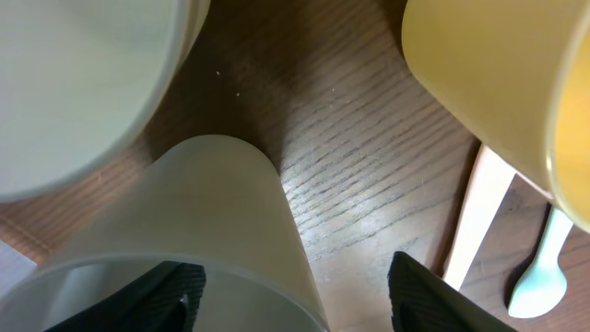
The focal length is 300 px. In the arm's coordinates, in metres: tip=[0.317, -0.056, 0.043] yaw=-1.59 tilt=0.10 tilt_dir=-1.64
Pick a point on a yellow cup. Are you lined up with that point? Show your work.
Yellow cup: pixel (496, 53)
Where the gripper would land: (280, 188)
Error right in the image ≈ 0.038 m
Error up in the image ≈ 0.067 m
Image right, in the arm's axes = (cos(yaw), sin(yaw)) = (cos(-1.59), sin(-1.59)) = (-0.019, -1.000)
Image up, in the arm's axes = (-sin(yaw), cos(yaw)) = (1.000, -0.019)
Move = error right * image right + error up * image up = 0.038 * (-0.019, -1.000) + 0.067 * (1.000, -0.019) = (0.066, -0.039) m
New position = tip + move = (0.317, -0.056) + (0.066, -0.039) = (0.383, -0.095) m
Length of the move = sqrt(0.066^2 + (-0.039)^2) = 0.077 m
Lined up (within 0.02 m)? 0.077 >= 0.02, so no
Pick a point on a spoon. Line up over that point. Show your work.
Spoon: pixel (541, 285)
Where the gripper would land: (280, 188)
Error right in the image ≈ 0.158 m
Error up in the image ≈ -0.072 m
Image right, in the arm's axes = (cos(yaw), sin(yaw)) = (cos(-1.59), sin(-1.59)) = (-0.019, -1.000)
Image up, in the arm's axes = (-sin(yaw), cos(yaw)) = (1.000, -0.019)
Move = error right * image right + error up * image up = 0.158 * (-0.019, -1.000) + (-0.072) * (1.000, -0.019) = (-0.075, -0.157) m
New position = tip + move = (0.317, -0.056) + (-0.075, -0.157) = (0.242, -0.213) m
Length of the move = sqrt((-0.075)^2 + (-0.157)^2) = 0.174 m
Lined up before the move (within 0.02 m)? 0.174 >= 0.02, so no
